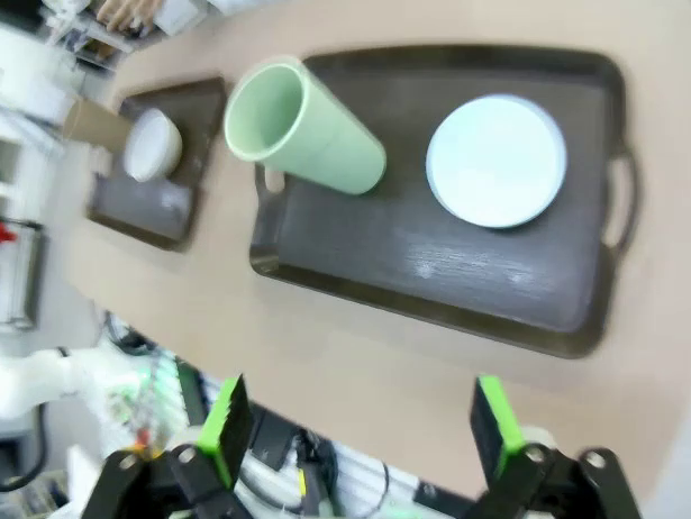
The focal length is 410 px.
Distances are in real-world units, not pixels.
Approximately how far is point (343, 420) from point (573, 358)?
0.252m

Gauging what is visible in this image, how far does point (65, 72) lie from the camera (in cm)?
289.6

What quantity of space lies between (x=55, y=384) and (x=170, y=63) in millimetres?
693

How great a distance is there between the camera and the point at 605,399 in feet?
0.988

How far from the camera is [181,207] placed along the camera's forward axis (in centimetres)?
59.8

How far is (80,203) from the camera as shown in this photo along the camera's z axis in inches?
32.29

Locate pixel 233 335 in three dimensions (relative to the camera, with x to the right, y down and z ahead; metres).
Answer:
(-0.149, 0.100, 0.520)

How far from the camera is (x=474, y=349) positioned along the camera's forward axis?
0.368 m

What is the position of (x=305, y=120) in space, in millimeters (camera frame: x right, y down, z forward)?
(-30, -102, 288)

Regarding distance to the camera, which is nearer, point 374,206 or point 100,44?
point 374,206

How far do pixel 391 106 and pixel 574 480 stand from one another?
0.421 metres

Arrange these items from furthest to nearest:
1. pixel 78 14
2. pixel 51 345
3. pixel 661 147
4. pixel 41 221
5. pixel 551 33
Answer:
pixel 41 221 → pixel 51 345 → pixel 78 14 → pixel 551 33 → pixel 661 147

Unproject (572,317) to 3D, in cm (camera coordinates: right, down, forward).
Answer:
(20.2, 5.1, 32.4)

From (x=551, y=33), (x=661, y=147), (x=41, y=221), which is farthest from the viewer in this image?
(x=41, y=221)

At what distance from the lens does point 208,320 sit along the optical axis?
1.796ft

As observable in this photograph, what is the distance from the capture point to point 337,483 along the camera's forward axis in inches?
23.04

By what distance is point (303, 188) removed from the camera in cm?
48.1

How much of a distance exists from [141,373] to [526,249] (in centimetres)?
84.8

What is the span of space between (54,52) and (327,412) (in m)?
4.070

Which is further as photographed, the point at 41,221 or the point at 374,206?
the point at 41,221

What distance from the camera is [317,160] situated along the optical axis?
0.335 m

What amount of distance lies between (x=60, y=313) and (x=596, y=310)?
354.7 cm

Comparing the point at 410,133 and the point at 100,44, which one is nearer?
the point at 410,133
